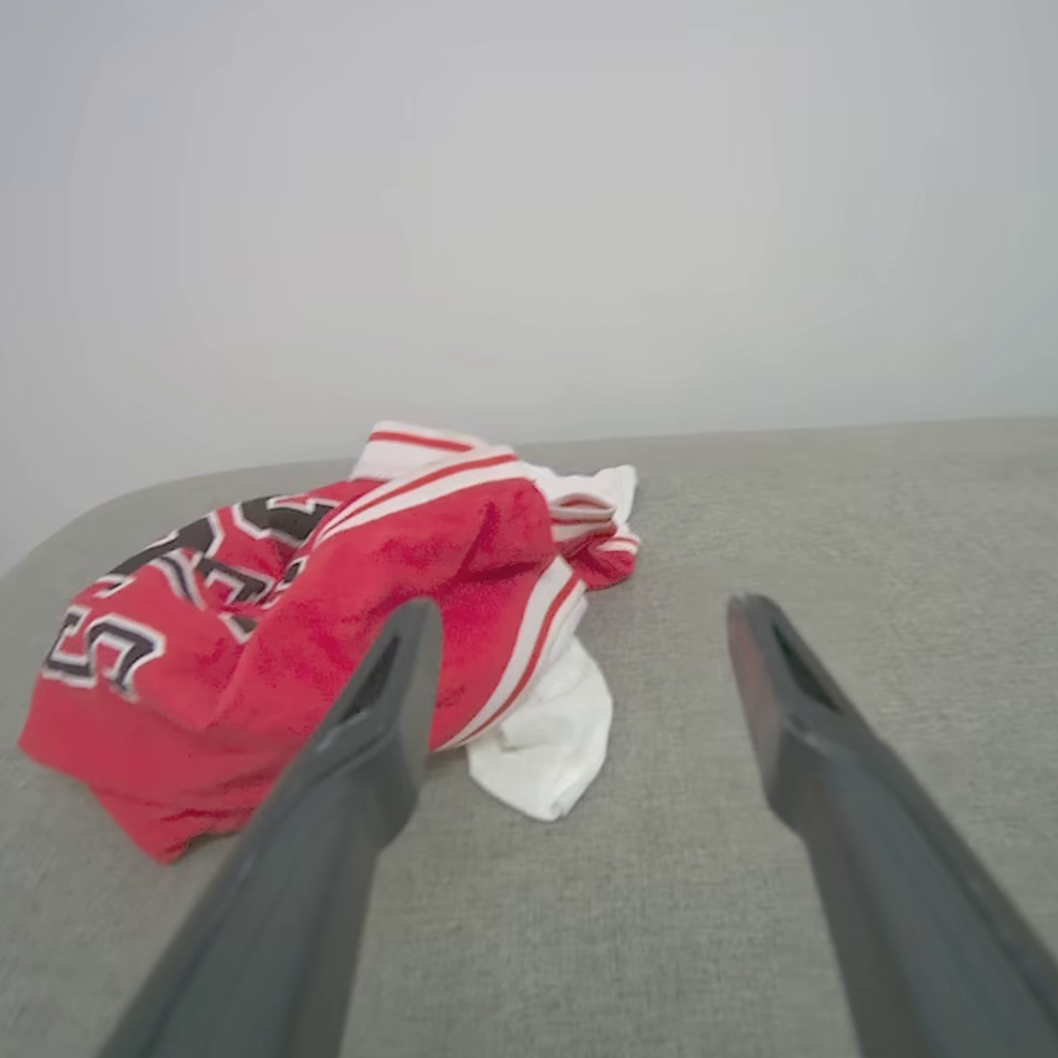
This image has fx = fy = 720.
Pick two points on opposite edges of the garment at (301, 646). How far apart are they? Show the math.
True size ≈ 20.8 cm
Opposite edges: (63, 771), (594, 494)
Size in the image = √((594 − 63)² + (771 − 494)²) = 599 px
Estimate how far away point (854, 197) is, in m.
0.565
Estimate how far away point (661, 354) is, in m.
0.630
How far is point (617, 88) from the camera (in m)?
0.510
